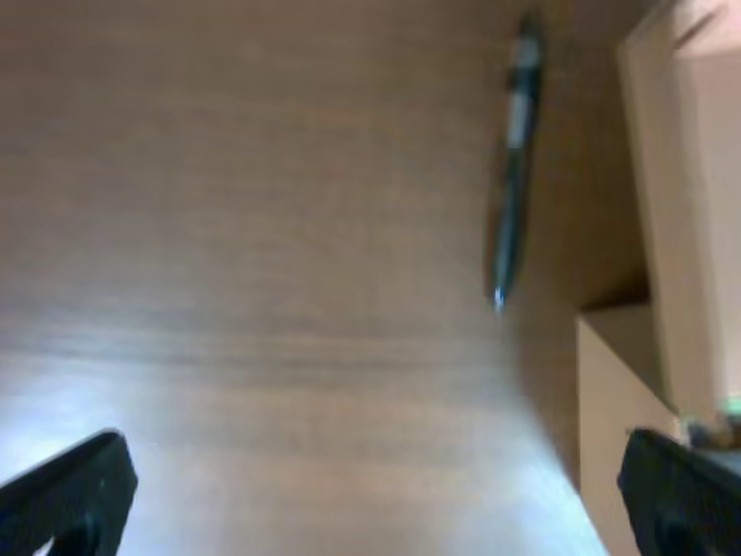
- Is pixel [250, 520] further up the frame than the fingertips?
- no
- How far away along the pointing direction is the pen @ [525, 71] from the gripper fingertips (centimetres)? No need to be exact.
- 18 cm
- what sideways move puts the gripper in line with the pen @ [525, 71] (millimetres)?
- right by 65 mm
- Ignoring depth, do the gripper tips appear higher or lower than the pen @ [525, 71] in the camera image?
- lower
